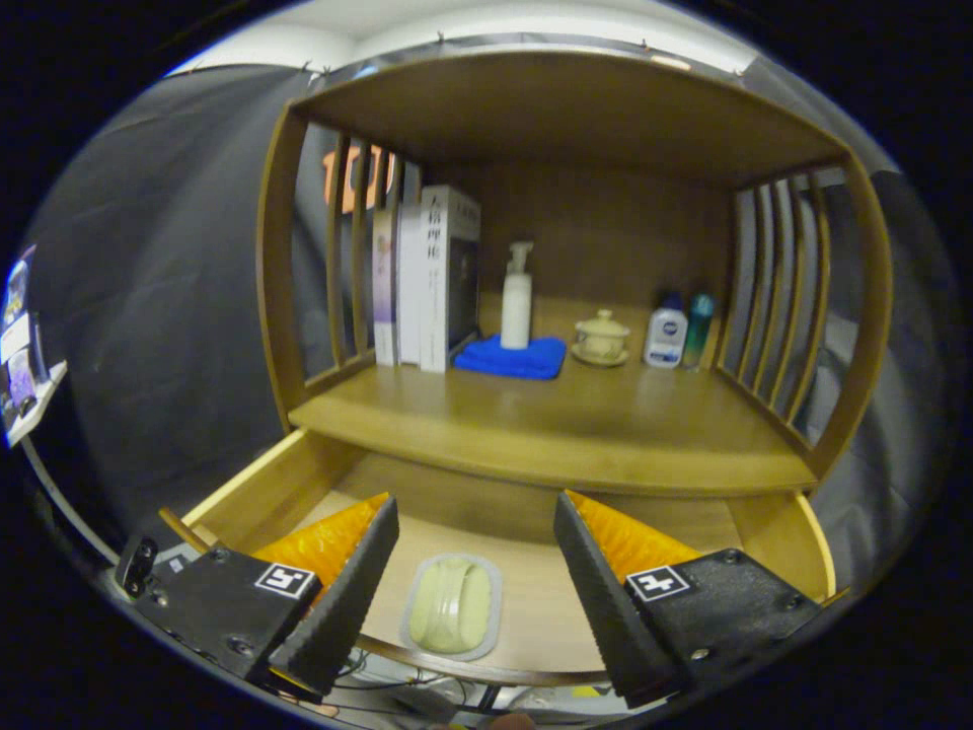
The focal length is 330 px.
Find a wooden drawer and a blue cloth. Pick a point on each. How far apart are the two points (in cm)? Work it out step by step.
Wooden drawer: at (479, 515), depth ≈ 31.9 cm
Blue cloth: at (533, 363), depth ≈ 41.1 cm
Gap in the image plane ≈ 20.0 cm
Depth gap = 41.1 - 31.9 = 9.2 cm
Total distance = sqrt(gap in the image plane^2 + depth gap^2) = sqrt(20.0^2 + 9.2^2) = 22.0 cm
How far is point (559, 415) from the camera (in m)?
0.314
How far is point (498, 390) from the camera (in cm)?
37.0
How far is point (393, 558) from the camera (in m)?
0.251
